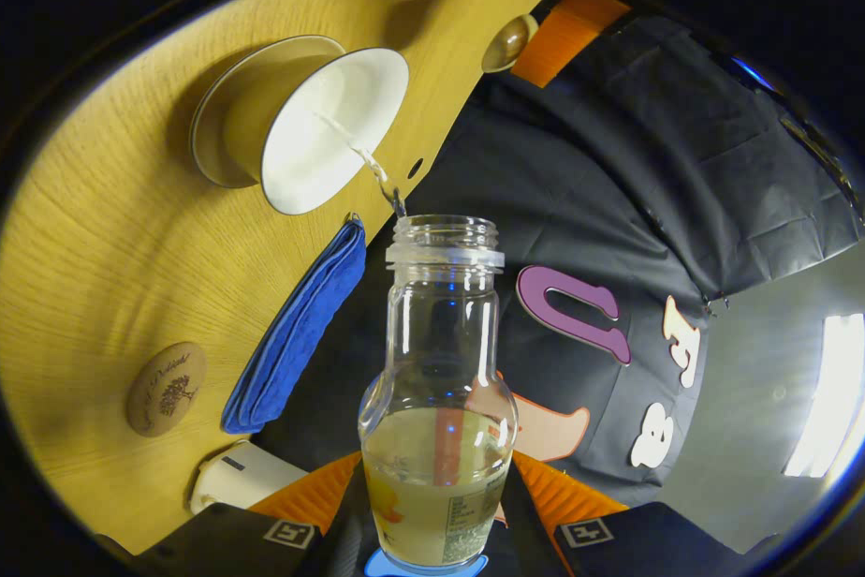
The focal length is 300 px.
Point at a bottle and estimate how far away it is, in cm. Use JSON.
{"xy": [436, 407], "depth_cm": 9.4}
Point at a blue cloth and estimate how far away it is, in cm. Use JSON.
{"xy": [283, 353], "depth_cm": 34.7}
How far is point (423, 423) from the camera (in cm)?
9.3
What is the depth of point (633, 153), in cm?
57.7
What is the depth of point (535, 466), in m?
0.11
